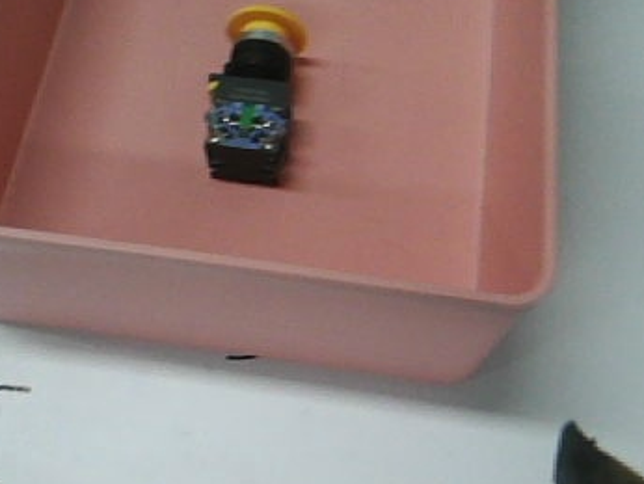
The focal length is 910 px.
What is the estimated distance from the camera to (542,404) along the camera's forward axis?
1.241ft

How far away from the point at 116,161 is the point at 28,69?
0.204 feet

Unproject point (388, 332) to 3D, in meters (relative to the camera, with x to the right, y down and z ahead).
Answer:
(0.023, 0.032, 0.328)

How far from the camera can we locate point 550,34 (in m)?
0.339

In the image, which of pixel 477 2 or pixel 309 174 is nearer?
pixel 309 174

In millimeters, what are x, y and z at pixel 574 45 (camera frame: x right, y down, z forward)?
(123, -96, 468)

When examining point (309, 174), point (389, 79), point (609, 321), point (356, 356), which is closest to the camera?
point (356, 356)

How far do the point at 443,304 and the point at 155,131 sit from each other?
0.195 m

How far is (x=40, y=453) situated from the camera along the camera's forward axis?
362 millimetres

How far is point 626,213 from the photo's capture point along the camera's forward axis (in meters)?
0.422

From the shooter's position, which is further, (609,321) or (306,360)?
(609,321)

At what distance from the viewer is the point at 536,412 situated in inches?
14.84

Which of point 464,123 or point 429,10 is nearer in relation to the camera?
point 464,123

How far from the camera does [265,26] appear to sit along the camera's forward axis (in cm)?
42.5

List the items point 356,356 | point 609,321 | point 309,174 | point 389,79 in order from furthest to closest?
point 389,79
point 309,174
point 609,321
point 356,356

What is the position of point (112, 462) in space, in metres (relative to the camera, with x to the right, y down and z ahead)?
(-0.084, 0.089, 0.361)

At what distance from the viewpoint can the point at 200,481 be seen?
0.359 meters

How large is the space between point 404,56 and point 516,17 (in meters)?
0.067

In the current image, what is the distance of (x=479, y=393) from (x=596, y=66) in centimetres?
18.2

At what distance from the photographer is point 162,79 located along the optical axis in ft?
1.473

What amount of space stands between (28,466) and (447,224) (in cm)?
20.7

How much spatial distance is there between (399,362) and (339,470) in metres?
0.050

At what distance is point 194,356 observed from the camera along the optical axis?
15.14 inches
